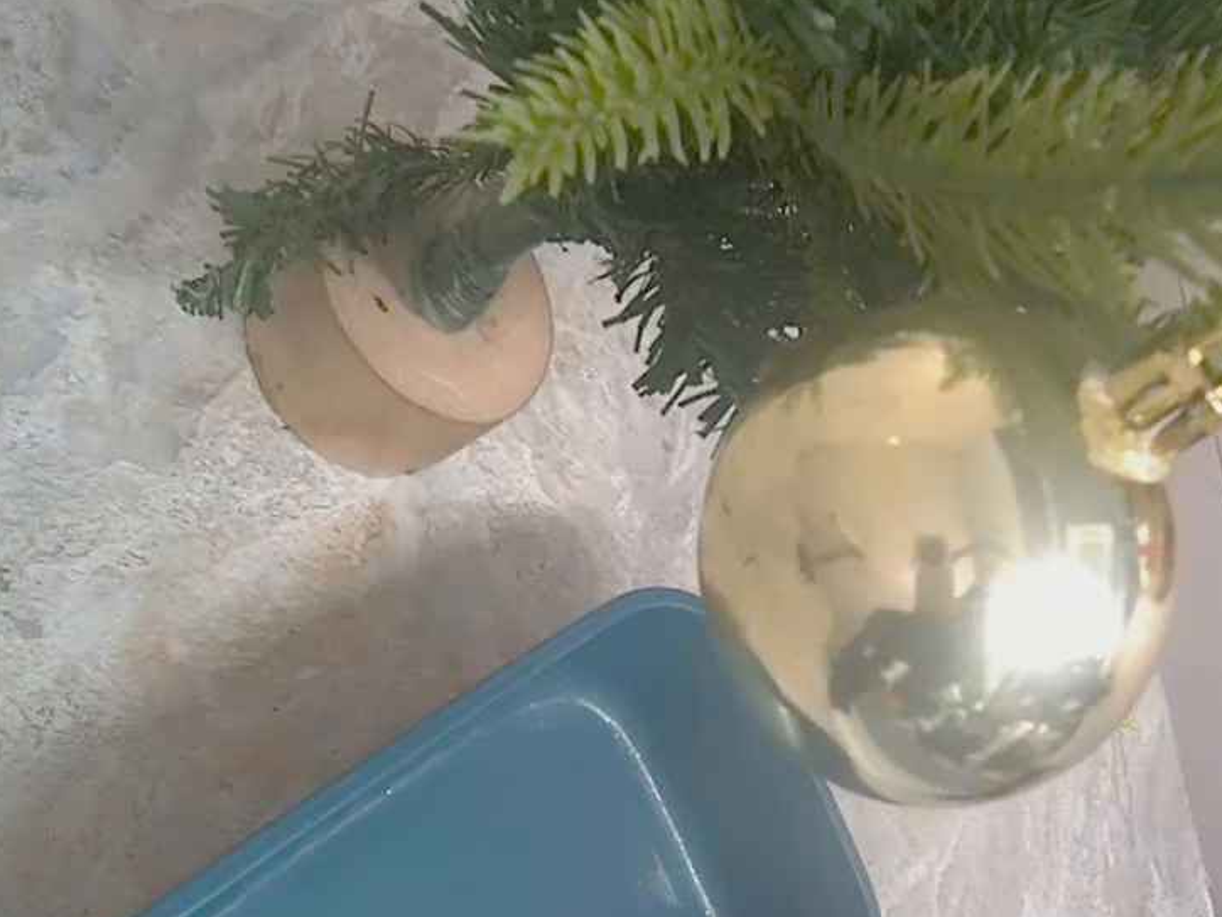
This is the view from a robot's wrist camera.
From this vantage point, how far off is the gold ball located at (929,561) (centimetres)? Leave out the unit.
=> 12.0
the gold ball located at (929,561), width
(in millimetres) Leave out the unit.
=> 46
